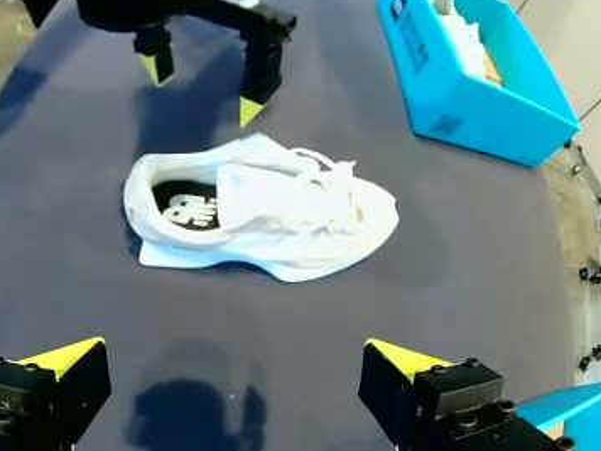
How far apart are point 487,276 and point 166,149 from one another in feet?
1.525

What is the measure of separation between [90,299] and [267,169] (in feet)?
0.744

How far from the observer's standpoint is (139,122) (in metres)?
0.408

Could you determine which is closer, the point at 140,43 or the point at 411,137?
the point at 140,43

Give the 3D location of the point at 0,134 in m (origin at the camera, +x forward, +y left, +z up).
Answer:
(0.347, 0.403, 0.126)

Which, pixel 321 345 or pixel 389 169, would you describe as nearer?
pixel 321 345

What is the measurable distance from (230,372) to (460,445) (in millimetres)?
304

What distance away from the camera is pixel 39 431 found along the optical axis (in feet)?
0.184

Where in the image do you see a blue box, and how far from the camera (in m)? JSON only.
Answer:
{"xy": [466, 54], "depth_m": 0.508}

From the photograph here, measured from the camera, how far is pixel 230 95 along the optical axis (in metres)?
0.458

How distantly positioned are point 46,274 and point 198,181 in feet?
0.653

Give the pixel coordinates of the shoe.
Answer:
(255, 206)

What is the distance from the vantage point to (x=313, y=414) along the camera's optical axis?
336 millimetres

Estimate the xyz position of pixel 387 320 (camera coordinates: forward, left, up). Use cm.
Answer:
(39.5, -10.3, -10.8)

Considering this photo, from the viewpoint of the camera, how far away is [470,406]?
0.076 m

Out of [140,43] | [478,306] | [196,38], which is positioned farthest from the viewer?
[196,38]

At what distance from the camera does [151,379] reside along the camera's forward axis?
30.6 cm

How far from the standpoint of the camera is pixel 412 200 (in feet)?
1.538

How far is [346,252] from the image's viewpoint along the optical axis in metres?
0.362
